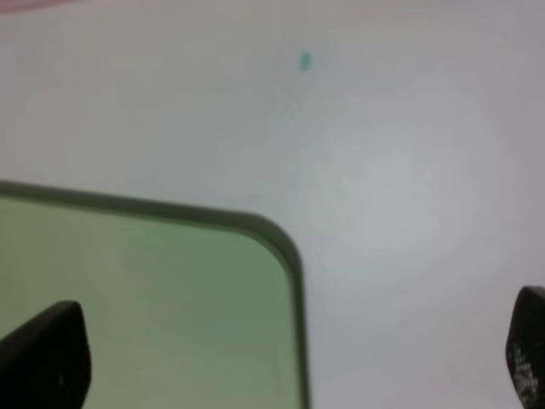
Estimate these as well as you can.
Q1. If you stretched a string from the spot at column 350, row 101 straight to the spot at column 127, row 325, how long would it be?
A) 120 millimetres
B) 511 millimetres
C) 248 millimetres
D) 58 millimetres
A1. C) 248 millimetres

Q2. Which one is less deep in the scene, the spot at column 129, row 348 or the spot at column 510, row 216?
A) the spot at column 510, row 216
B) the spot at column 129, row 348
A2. A) the spot at column 510, row 216

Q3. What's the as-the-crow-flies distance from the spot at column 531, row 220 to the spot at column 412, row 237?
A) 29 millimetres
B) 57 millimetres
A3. B) 57 millimetres

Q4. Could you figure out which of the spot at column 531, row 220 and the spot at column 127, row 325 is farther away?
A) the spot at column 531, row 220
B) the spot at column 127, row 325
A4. B) the spot at column 127, row 325

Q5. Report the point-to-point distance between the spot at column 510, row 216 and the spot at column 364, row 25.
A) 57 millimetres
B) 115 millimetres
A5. B) 115 millimetres

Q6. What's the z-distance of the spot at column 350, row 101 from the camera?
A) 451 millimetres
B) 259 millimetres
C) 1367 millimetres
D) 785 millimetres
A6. B) 259 millimetres

